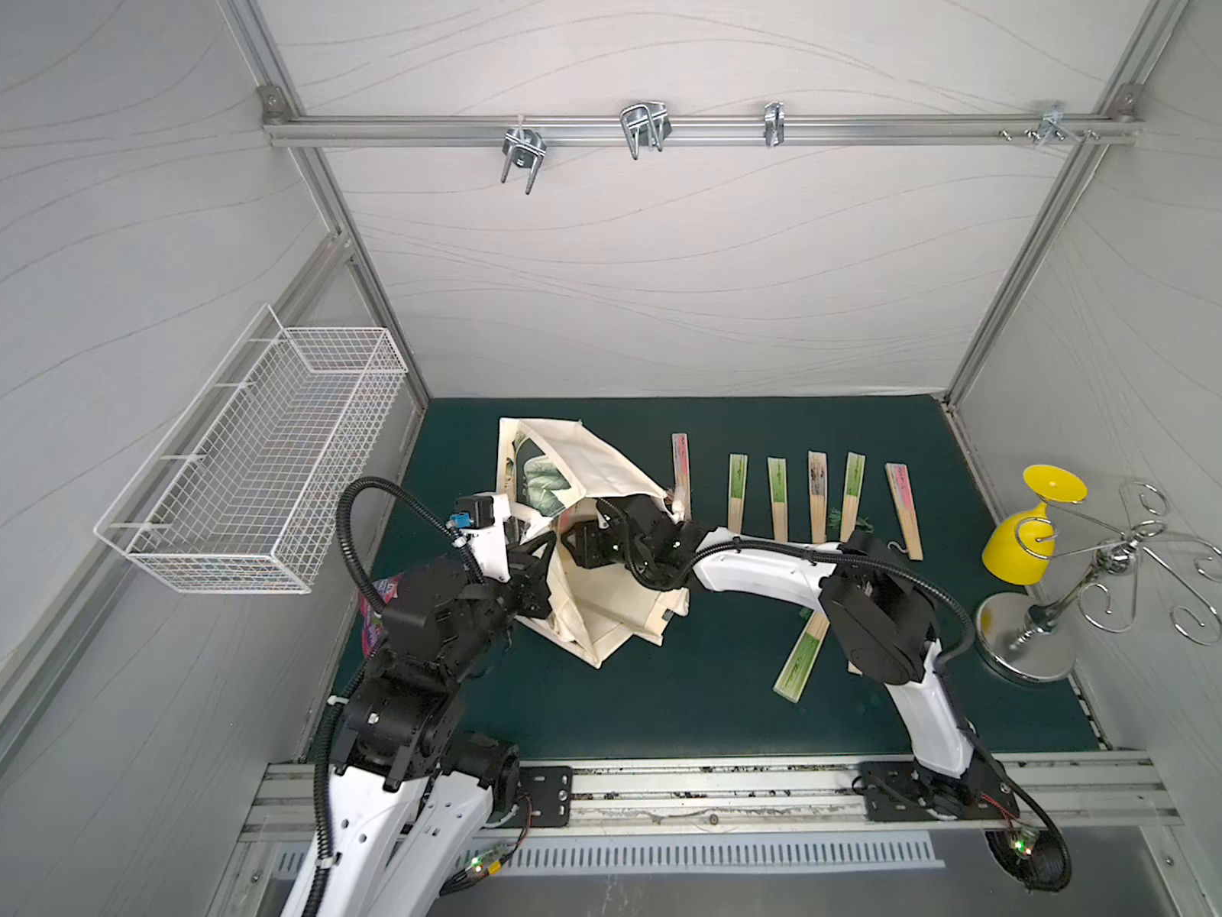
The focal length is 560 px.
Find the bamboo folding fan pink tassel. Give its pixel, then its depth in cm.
(816, 462), 112.4 cm
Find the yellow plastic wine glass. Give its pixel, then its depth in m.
(1019, 545), 0.687 m
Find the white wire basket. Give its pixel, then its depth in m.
(321, 401), 0.793 m
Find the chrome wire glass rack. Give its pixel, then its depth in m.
(1042, 647), 0.880 m
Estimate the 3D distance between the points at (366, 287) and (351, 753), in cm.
83.4
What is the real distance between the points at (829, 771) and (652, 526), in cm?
44.3
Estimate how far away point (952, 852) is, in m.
0.72
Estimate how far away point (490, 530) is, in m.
0.58
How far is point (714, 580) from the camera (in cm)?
64.7
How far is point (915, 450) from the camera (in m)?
1.15
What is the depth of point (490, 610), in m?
0.56
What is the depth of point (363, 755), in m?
0.45
